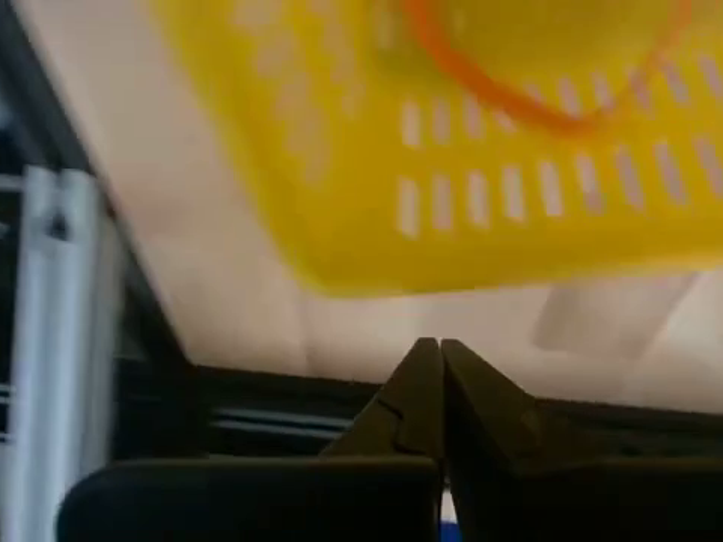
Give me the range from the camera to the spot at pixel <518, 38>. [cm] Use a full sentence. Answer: The camera is separated from the spot at pixel <518, 38> by 10.8 cm.
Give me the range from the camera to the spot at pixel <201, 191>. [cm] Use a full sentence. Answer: The camera is separated from the spot at pixel <201, 191> by 15.7 cm.
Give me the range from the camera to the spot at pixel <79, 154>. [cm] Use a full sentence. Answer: The camera is separated from the spot at pixel <79, 154> by 15.4 cm.
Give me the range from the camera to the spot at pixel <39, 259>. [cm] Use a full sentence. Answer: The camera is separated from the spot at pixel <39, 259> by 16.2 cm.
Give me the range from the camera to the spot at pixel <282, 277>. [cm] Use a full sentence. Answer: The camera is separated from the spot at pixel <282, 277> by 18.0 cm.
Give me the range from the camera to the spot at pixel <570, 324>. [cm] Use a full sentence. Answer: The camera is separated from the spot at pixel <570, 324> by 17.4 cm.
